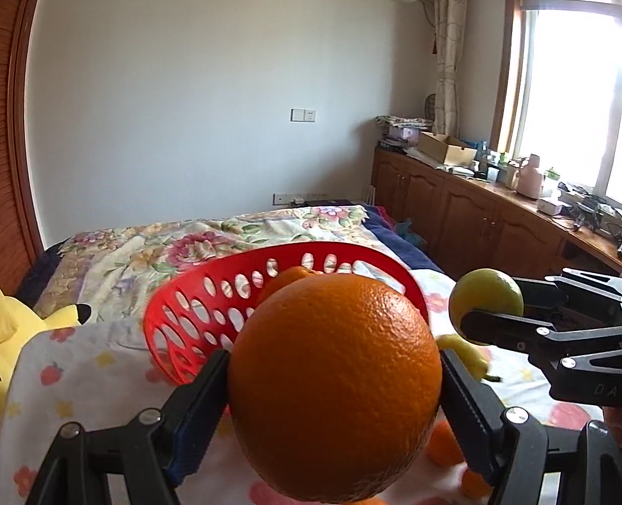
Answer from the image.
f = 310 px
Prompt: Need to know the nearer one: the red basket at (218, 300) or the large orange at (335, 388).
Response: The large orange.

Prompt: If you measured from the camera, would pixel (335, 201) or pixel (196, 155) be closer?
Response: Pixel (196, 155).

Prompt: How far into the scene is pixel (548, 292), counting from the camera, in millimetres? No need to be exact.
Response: 160 millimeters.

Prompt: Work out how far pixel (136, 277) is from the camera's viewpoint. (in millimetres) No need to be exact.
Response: 888 millimeters.

